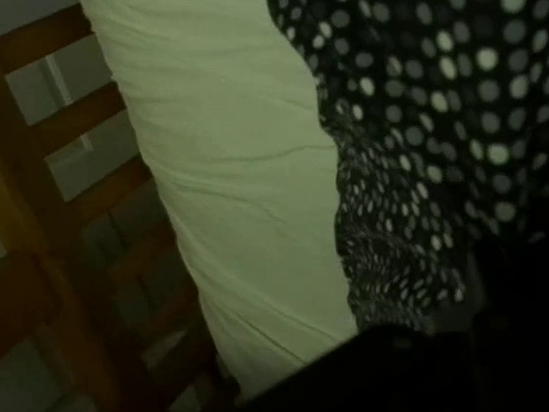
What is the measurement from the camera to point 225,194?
0.789 meters

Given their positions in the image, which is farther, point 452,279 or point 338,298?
point 338,298

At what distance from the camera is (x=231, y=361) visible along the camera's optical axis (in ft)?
3.157

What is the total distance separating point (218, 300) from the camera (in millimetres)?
902

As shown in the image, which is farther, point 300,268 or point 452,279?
point 300,268

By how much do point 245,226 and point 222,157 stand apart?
3.20 inches

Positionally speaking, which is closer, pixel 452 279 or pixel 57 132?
pixel 452 279

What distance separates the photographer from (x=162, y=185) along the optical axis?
84.7 cm

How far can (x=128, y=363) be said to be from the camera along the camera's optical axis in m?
0.873

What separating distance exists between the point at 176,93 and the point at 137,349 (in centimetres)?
32.2

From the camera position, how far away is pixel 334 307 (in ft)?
2.508

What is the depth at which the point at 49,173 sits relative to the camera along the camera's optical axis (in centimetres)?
77.9

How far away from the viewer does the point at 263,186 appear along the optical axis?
29.68 inches

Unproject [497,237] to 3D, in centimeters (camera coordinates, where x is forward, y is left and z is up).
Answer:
(13.6, -4.4, -0.6)

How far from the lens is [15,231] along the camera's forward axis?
790 millimetres

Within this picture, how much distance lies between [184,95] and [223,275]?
0.225 metres

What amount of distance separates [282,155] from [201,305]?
0.326m

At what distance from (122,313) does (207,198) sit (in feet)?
0.665

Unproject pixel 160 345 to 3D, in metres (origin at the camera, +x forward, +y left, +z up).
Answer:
(0.973, 0.149, -0.187)

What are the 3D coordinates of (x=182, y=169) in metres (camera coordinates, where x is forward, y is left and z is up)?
(0.810, 0.100, 0.040)

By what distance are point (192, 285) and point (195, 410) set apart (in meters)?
0.192
